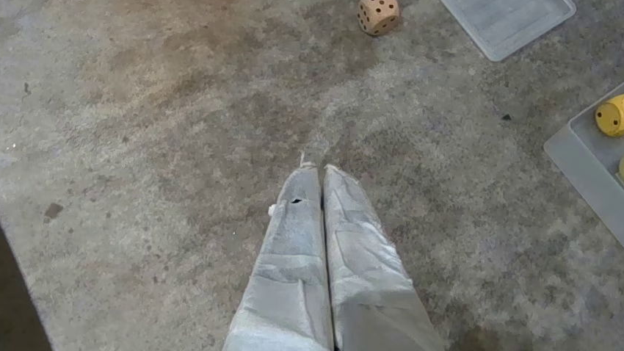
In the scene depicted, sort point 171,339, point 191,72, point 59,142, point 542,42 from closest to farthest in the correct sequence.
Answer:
1. point 171,339
2. point 59,142
3. point 191,72
4. point 542,42

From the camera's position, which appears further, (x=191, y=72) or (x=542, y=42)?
(x=542, y=42)

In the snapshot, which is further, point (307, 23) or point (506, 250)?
point (307, 23)

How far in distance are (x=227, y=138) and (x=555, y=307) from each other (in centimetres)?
52.7

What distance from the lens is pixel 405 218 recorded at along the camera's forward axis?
69.5cm

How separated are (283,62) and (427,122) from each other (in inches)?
9.46

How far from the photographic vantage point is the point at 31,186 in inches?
24.92

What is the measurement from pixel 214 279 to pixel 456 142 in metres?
0.416

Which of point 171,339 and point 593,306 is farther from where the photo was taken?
point 593,306

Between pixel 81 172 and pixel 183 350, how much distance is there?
28.7 centimetres

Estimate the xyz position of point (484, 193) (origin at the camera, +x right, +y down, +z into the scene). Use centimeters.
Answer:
(25.5, 2.9, 72.5)

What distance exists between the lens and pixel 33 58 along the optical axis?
69.3cm

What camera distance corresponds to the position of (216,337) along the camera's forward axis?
60.6 centimetres

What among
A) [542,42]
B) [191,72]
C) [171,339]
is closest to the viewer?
[171,339]

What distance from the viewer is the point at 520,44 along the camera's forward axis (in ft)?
2.673

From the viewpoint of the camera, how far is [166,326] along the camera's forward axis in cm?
60.2

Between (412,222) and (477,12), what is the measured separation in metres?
0.382

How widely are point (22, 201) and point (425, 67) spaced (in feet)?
2.074

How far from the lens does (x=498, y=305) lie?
0.675 metres

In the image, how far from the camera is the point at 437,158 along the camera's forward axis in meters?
0.732

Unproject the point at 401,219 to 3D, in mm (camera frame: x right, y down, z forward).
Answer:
(128, 66, 694)

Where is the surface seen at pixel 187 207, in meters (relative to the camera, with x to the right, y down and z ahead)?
(-0.175, 0.046, 0.655)

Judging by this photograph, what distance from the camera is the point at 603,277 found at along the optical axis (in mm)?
711
